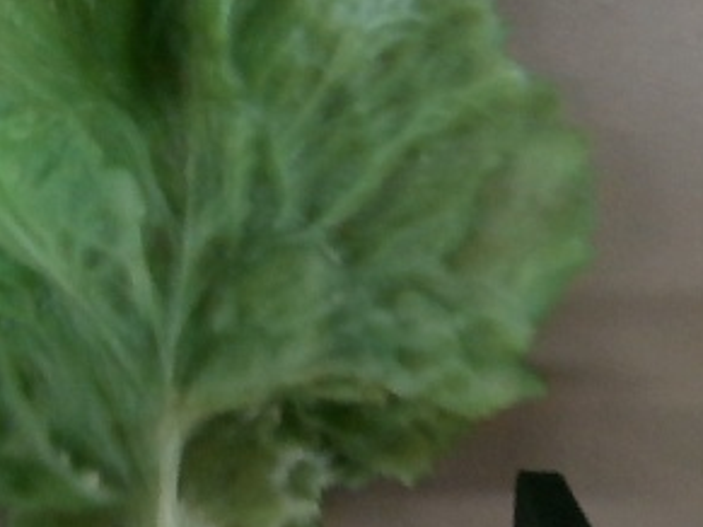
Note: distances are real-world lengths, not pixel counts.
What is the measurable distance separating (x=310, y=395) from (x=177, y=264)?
31mm

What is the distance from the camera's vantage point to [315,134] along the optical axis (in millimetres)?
142

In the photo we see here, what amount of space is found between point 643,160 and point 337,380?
0.211 feet

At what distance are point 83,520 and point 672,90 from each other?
12.1 cm

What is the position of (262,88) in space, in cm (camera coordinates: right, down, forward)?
(-1.3, -2.6, 13.8)

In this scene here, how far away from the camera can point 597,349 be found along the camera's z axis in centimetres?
17.5

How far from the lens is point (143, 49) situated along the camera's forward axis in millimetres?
137

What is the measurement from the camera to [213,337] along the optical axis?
0.15 metres

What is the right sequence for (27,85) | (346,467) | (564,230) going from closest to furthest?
(27,85) < (564,230) < (346,467)

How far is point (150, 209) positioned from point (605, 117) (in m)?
0.08

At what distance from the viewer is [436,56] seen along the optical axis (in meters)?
0.14

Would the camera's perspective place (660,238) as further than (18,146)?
Yes

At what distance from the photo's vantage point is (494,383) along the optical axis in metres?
0.15

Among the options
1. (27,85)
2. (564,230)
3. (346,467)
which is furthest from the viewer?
(346,467)

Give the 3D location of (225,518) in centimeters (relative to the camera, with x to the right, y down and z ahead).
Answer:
(-2.2, 4.4, 16.8)

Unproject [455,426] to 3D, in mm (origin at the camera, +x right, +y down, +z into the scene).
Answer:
(19, 29, 177)

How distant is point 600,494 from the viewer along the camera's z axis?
7.39 inches

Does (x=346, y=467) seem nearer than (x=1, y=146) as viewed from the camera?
No

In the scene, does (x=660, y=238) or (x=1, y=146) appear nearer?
(x=1, y=146)

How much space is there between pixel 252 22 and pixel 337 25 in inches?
0.50

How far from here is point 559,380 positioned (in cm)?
17.7

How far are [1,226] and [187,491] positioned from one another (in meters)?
0.06

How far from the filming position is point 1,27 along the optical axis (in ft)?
0.42
